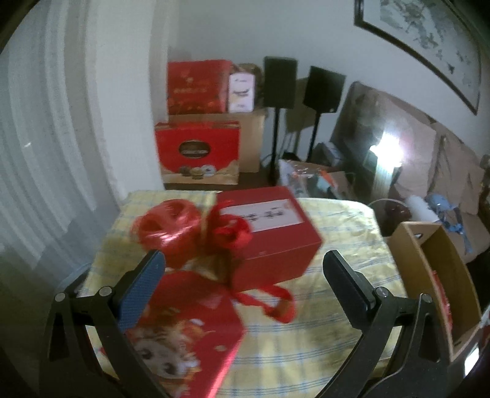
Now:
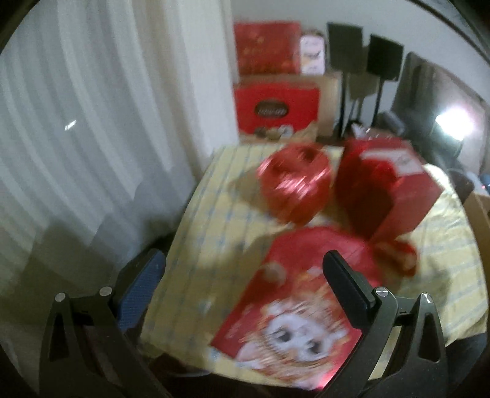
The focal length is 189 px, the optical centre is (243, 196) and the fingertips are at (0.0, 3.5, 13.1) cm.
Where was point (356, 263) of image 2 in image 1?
[214, 308]
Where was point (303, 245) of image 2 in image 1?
[168, 288]
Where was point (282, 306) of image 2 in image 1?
[145, 332]
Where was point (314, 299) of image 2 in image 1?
[172, 332]
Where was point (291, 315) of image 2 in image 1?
[152, 340]
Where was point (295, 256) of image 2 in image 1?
[160, 295]
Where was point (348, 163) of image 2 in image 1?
[212, 217]
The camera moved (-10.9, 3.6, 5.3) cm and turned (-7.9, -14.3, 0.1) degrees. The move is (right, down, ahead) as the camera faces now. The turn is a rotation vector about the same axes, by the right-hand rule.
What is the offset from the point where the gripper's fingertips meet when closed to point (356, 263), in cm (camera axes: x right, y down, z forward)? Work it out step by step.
Match in image 1: (214, 308)
Lens distortion: too large to triangulate
Estimated depth: about 17.4 cm
Right of the camera: about 12.7 cm
Down from the camera: about 7.4 cm
Offset = (right, down, depth) - fingertips = (12.7, 7.4, 17.4) - (0.0, 3.5, 13.1) = (12.7, 3.9, 4.3) cm
Between the fingers? no
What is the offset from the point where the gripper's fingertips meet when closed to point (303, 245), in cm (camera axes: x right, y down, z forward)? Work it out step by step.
Match in image 1: (168, 288)
Lens distortion: too large to triangulate
Estimated depth: about 19.6 cm
Right of the camera: about 6.7 cm
Down from the camera: about 5.3 cm
Offset = (right, down, depth) - fingertips = (6.7, 5.3, 19.6) - (0.0, 3.5, 13.1) = (6.7, 1.8, 6.5) cm
Between the fingers? no
